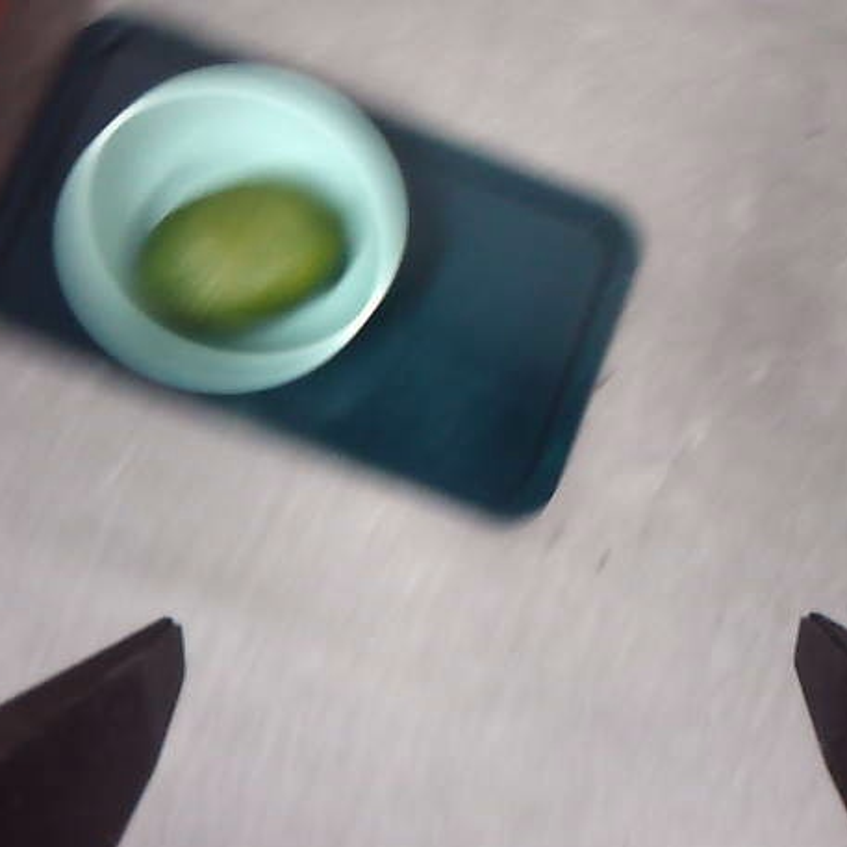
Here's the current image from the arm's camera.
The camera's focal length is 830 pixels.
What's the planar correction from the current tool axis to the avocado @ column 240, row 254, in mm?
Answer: left by 95 mm, then up by 24 mm
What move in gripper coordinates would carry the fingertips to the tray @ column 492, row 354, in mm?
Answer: right by 1 mm, then down by 28 mm, then forward by 262 mm
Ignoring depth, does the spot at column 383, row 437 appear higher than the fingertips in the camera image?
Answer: yep
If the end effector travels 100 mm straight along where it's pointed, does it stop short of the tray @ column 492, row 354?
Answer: yep
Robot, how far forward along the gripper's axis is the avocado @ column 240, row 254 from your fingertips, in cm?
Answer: 21.8 cm
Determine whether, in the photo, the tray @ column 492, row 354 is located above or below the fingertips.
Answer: above
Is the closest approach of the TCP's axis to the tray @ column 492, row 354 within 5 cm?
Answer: yep
